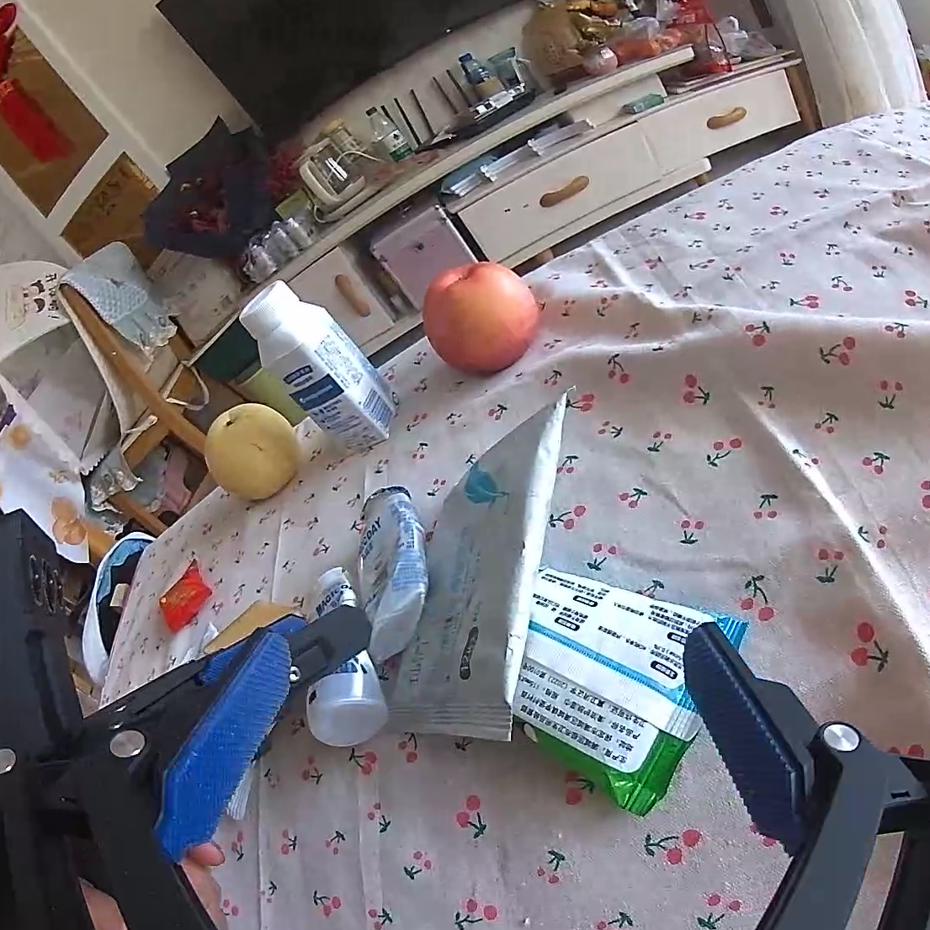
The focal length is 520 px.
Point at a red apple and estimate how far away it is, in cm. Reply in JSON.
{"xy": [480, 315], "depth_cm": 31.6}
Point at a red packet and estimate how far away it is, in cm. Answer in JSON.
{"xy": [181, 603], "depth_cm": 36.0}
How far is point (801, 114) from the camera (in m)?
1.05
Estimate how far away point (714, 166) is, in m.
1.23
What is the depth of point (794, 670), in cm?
14.6
